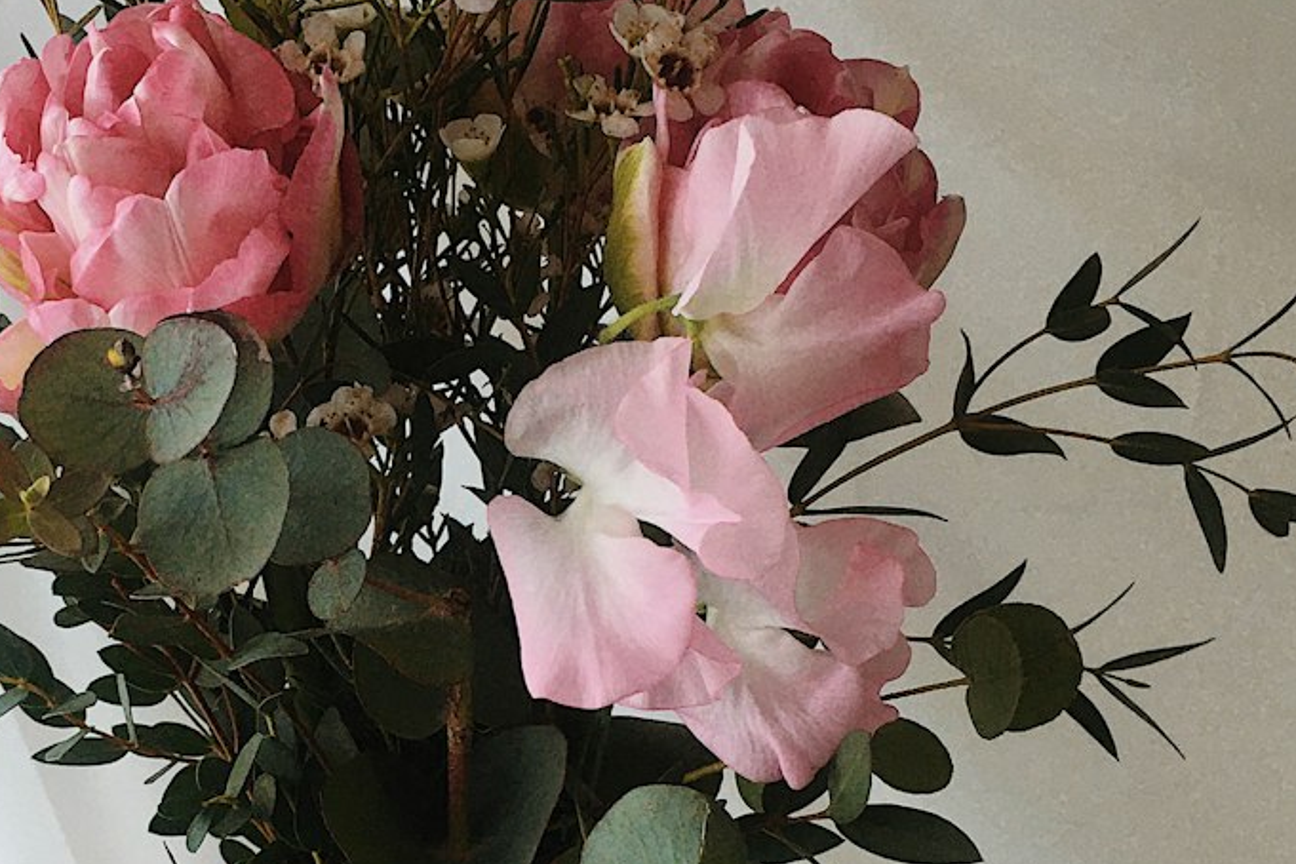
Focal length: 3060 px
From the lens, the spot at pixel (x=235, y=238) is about 63.2 centimeters away.
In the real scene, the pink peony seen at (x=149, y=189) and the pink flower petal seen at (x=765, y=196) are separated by 12.7 centimeters, point to point.
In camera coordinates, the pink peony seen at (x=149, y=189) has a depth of 63.4 centimeters.
